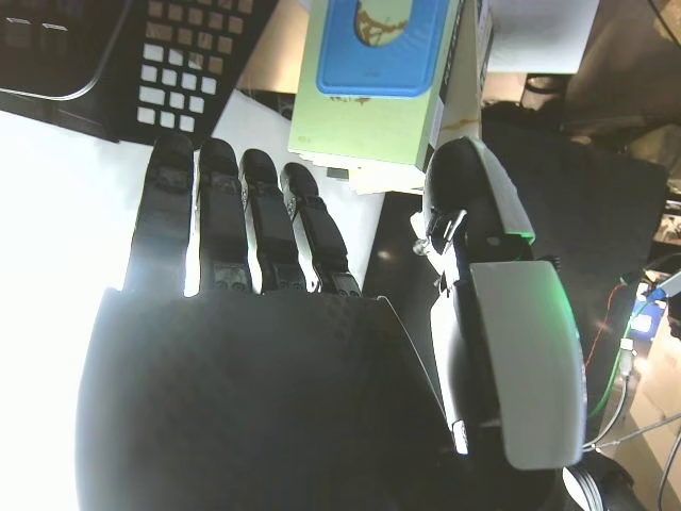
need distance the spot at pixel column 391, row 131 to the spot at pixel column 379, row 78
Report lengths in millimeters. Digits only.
57
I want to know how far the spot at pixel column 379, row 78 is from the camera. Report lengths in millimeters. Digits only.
349
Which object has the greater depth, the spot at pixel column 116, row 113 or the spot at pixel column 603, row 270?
spot at pixel column 603, row 270
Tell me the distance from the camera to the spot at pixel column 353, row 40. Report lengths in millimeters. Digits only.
359
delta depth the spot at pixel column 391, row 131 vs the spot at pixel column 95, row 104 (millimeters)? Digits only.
104
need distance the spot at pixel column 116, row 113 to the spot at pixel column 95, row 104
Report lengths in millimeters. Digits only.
18
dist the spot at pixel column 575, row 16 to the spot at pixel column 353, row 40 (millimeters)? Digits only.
281
